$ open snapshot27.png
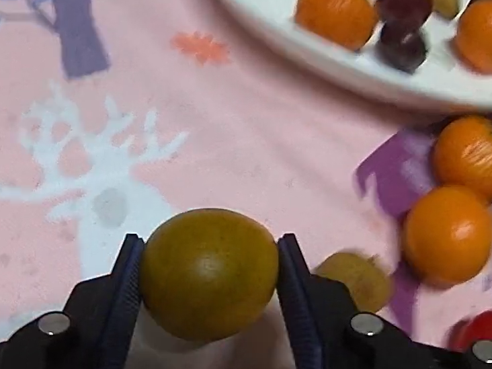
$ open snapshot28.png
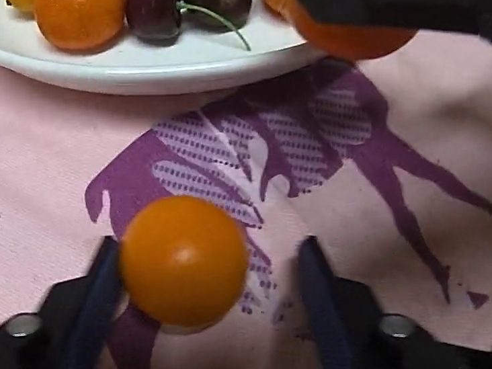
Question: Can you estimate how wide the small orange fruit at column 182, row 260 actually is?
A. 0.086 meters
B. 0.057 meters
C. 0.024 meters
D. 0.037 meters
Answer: D

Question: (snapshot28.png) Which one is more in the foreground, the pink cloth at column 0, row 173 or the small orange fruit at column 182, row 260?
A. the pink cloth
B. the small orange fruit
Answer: B

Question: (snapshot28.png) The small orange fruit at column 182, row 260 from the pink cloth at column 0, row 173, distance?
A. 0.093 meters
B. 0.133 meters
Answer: A

